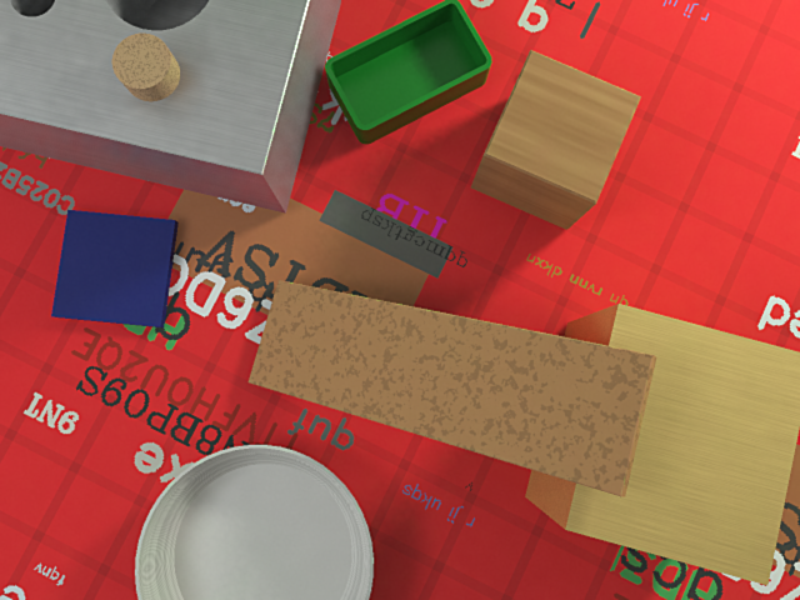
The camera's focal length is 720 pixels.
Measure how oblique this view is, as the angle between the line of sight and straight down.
7°
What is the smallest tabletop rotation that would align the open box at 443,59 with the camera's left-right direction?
28°
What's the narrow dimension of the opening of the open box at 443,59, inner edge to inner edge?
3.9 cm
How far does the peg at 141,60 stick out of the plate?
1.4 cm
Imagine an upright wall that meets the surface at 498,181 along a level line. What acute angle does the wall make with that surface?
0°
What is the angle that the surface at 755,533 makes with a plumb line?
90°
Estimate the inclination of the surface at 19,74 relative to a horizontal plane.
0°
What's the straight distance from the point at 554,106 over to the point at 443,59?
8.9 cm
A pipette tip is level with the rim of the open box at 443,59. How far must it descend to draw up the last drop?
2.0 cm
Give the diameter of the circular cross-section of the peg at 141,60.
2.6 cm
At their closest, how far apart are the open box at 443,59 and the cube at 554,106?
1.7 cm
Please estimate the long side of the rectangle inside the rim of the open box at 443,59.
7.6 cm
